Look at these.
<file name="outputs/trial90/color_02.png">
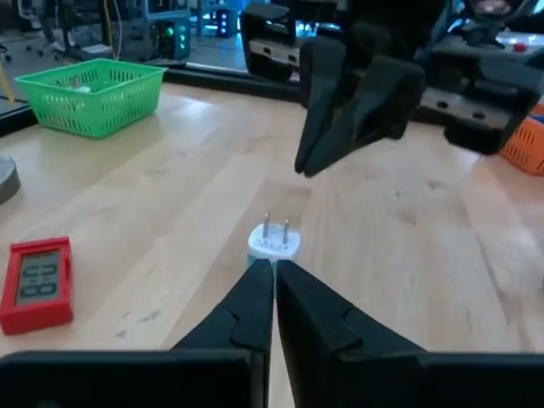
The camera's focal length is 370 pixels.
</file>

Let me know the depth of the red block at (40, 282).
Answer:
0.197 meters.
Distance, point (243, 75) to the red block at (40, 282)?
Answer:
0.536 meters.
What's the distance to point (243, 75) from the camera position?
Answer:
0.651 meters.
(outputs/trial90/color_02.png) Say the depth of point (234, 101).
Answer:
0.571 meters.
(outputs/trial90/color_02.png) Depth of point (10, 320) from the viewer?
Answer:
0.175 meters.
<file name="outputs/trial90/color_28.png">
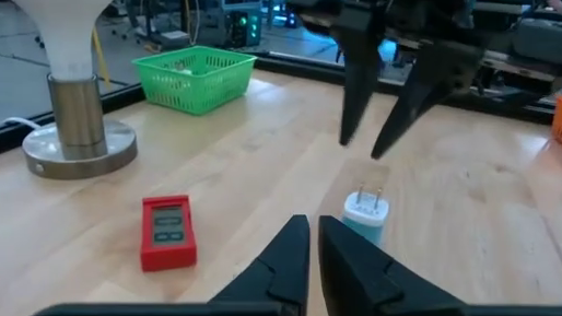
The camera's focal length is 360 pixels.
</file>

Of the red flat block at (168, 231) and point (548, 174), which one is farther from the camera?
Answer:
Point (548, 174).
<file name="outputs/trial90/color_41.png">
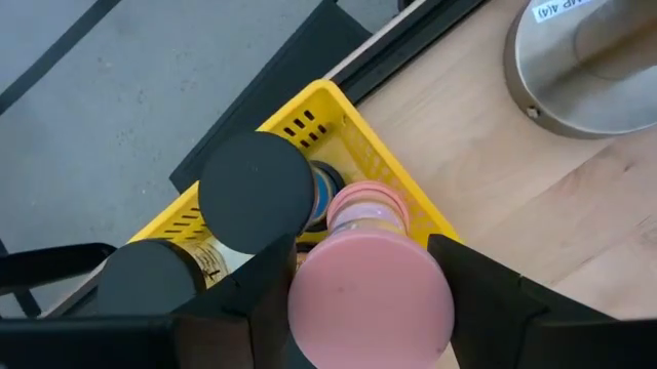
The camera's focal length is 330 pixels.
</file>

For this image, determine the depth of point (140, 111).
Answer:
1.255 meters.
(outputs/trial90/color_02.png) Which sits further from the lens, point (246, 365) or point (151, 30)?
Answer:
Point (151, 30).
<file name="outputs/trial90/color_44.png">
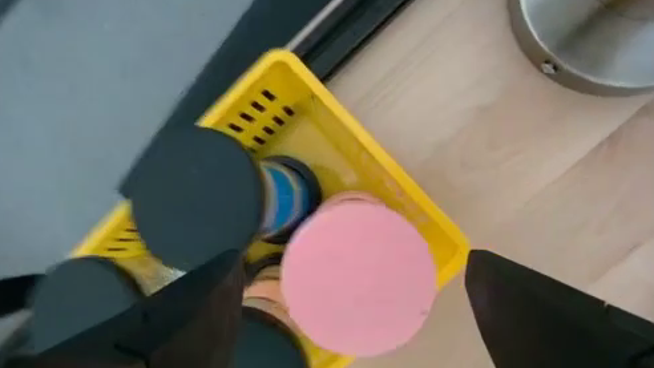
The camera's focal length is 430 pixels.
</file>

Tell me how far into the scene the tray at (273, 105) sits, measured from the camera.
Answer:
0.200 meters.
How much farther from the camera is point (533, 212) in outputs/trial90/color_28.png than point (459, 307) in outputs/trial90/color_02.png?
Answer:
0.080 meters.
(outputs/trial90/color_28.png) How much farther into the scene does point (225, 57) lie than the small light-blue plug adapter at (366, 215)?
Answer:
0.327 meters.
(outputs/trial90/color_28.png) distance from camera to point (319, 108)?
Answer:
0.522 meters.
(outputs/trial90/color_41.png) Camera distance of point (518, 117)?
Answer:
0.199 meters.
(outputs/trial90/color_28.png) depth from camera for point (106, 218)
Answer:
0.263 meters.
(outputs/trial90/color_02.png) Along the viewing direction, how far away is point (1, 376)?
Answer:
0.034 meters.
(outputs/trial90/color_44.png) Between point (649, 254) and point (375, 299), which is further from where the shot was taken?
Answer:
Point (649, 254).
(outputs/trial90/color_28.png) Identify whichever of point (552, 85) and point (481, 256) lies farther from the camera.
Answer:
Point (481, 256).
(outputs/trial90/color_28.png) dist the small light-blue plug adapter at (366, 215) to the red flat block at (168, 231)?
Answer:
0.134 meters.
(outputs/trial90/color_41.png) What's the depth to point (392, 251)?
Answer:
0.079 meters.
